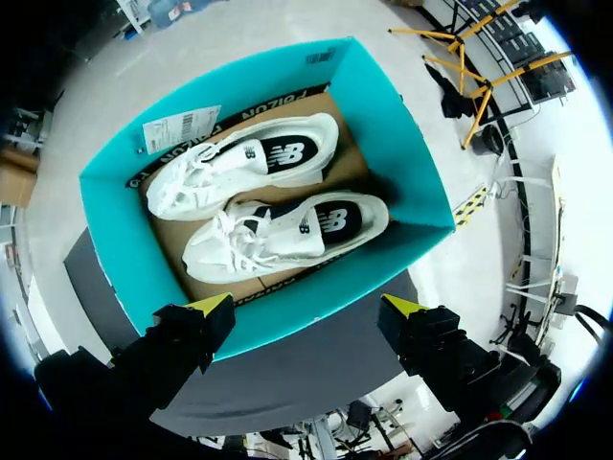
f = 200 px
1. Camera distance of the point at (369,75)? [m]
About 0.20 meters
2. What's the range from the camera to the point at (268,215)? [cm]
About 24 centimeters
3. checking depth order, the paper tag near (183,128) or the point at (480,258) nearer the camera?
The paper tag near (183,128)
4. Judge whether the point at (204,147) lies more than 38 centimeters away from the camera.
No
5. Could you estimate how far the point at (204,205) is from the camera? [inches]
About 9 inches
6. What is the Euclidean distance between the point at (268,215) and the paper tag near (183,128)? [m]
About 0.17 meters
